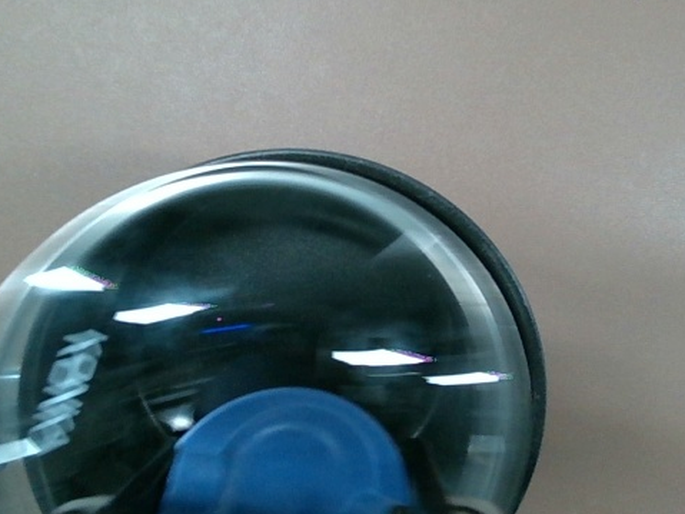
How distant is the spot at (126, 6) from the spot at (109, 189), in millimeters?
~79 mm
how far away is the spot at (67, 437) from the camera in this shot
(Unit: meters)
~0.159 m
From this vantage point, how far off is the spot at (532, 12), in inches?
~9.9 in
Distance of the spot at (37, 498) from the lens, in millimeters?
~158 mm
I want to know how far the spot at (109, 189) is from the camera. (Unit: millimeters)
~245 mm
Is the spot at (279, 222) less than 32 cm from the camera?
Yes
